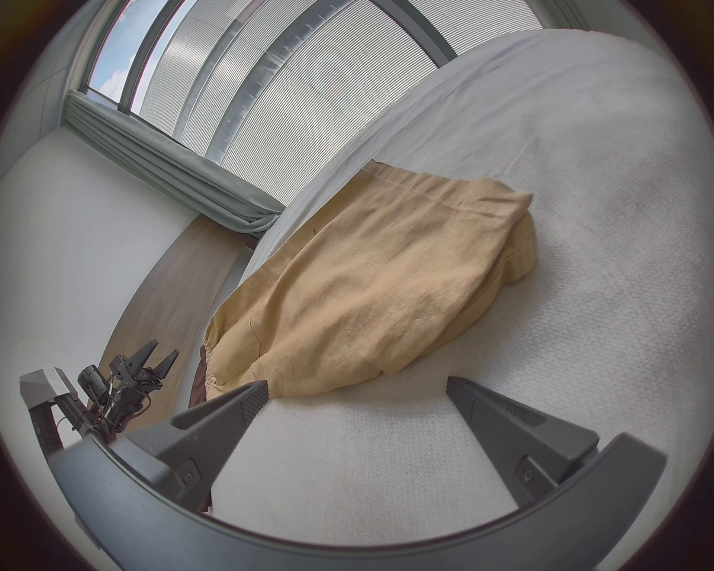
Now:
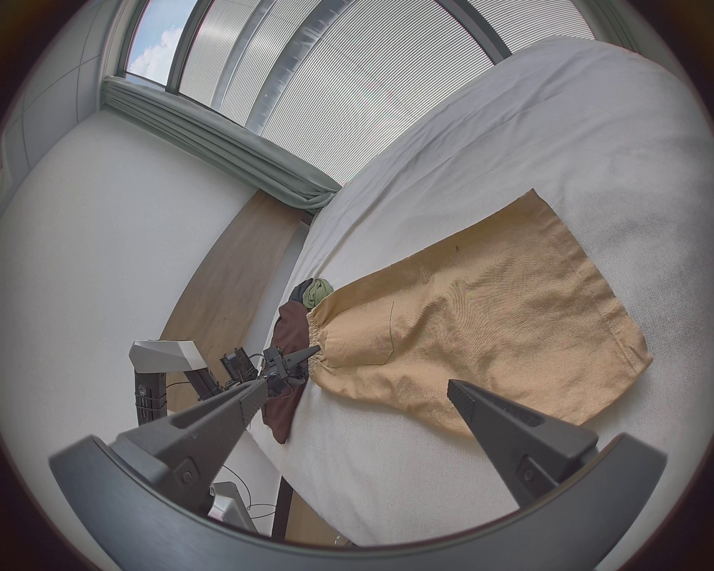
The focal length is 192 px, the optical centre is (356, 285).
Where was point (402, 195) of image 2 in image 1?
[326, 202]
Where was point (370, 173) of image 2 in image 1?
[309, 189]
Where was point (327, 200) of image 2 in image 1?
[270, 222]
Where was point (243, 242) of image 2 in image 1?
[179, 271]
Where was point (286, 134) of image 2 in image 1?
[228, 153]
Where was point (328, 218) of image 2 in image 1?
[267, 241]
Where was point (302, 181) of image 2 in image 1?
[244, 203]
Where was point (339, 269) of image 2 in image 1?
hidden
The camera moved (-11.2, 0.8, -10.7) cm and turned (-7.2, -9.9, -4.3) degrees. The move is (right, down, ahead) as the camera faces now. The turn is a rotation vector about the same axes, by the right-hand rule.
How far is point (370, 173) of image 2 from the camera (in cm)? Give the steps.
Match in image 1: (309, 189)
Lens distortion: too large to triangulate
Estimated depth ≈ 90.5 cm
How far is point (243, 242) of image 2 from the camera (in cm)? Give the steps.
Match in image 1: (179, 271)
Lens distortion: too large to triangulate
Estimated depth ≈ 106.1 cm
